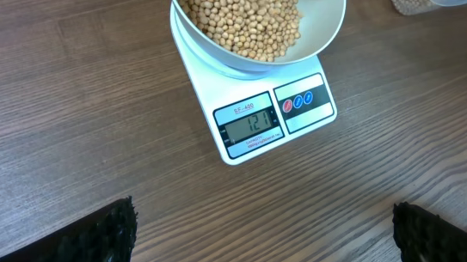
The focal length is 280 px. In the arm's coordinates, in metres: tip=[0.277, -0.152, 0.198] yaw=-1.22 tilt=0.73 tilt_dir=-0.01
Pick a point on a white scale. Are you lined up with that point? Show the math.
White scale: pixel (264, 107)
Spot straight below the gripper: (210, 190)
Gap right in the image ~ 0.052 m
Gap up in the image ~ 0.089 m
Image right, in the arm's axes = (cos(yaw), sin(yaw)) = (cos(-1.22), sin(-1.22)) = (0.344, -0.939)
Image up, in the arm's axes = (-sin(yaw), cos(yaw)) = (0.939, 0.344)
Move = gap right * image right + gap up * image up = 0.052 * (0.344, -0.939) + 0.089 * (0.939, 0.344) = (0.101, -0.018) m
Goal = tip + move = (0.277, -0.152) + (0.101, -0.018) = (0.378, -0.170) m
Length of the move = sqrt(0.101**2 + (-0.018)**2) = 0.103 m
Lined up (within 0.02 m)? 0.103 >= 0.02, so no
